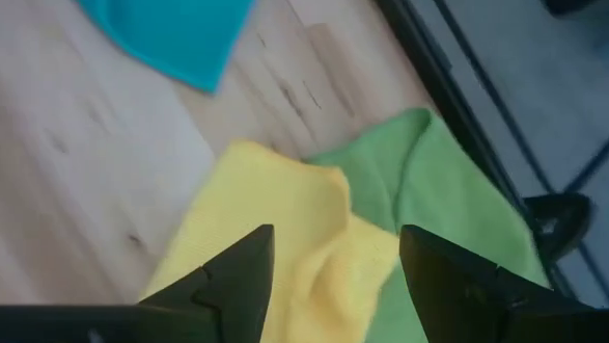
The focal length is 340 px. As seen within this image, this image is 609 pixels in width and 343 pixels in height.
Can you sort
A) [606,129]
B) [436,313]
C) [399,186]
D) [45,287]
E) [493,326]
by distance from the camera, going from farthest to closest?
[606,129]
[399,186]
[45,287]
[436,313]
[493,326]

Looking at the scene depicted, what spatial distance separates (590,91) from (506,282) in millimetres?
2710

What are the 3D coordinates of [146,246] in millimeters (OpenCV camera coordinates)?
(-102, 49, 217)

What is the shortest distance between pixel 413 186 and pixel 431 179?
2.3 cm

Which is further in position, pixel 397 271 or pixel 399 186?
pixel 399 186

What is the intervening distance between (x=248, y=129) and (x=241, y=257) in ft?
0.634

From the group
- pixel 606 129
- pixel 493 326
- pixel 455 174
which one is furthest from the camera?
pixel 606 129

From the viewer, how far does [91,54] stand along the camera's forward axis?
231 millimetres

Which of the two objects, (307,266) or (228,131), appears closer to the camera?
(307,266)

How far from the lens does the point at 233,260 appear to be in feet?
0.254

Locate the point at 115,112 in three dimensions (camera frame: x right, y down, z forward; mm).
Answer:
(-128, -40, 228)

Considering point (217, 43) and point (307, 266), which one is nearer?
point (307, 266)

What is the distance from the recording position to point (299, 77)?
11.46 inches

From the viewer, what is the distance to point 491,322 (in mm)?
62

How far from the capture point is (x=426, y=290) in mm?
87

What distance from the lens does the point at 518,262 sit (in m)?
0.295

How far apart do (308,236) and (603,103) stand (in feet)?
8.876

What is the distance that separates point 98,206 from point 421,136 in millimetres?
267

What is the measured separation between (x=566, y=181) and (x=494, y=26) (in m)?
0.926

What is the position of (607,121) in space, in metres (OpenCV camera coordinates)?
(1.892, -0.315, 2.073)

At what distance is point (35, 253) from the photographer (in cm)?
19.4

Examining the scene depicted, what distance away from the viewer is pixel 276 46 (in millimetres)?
289

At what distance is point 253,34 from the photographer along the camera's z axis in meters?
0.283
